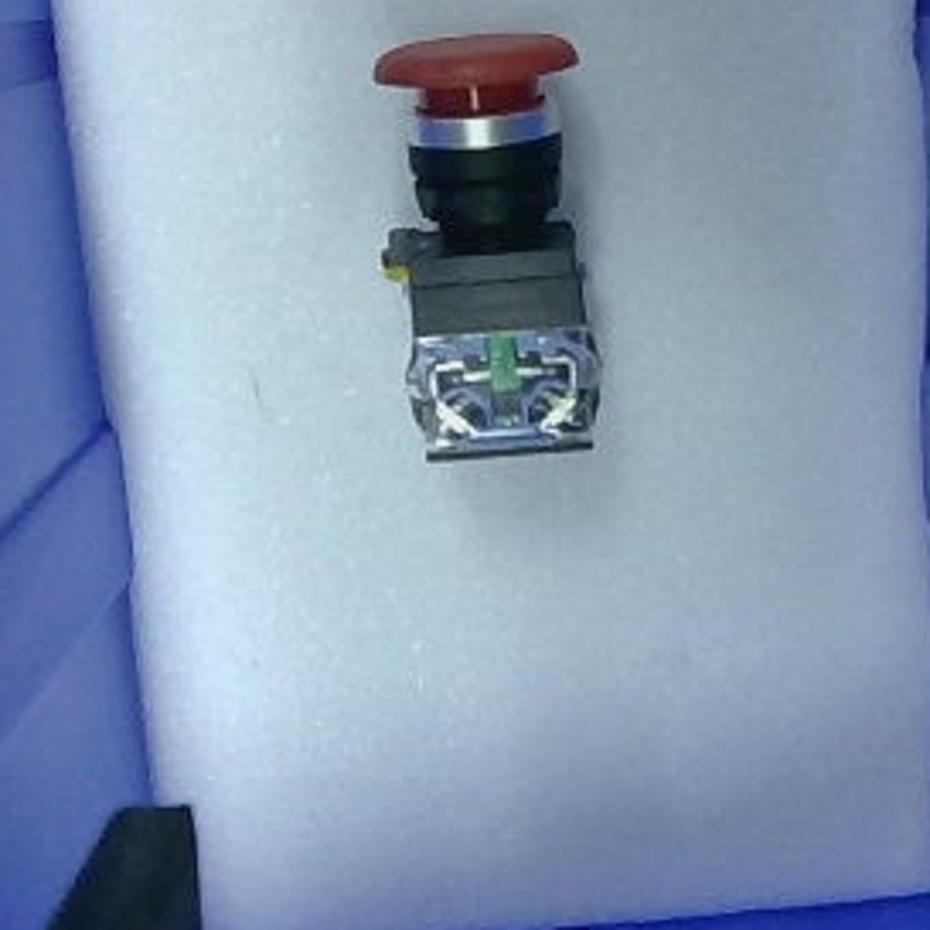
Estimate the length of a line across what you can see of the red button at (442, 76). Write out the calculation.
Real size ≈ 3.1 cm
Edge pixels: (376, 76), (539, 76)
Apparent size = 539 - 376 = 163 px
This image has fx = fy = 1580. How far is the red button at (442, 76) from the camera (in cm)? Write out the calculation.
Depth = focal length × real size / apparent size = 1580 × 3.1 / 163 = 30.0 cm
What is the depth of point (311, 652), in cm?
34.7
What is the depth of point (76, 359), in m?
0.325
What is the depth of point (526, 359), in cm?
30.3
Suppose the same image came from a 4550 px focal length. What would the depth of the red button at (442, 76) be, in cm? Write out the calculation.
Depth = focal length × real size / apparent size = 4550 × 3.1 / 163 = 86.5 cm
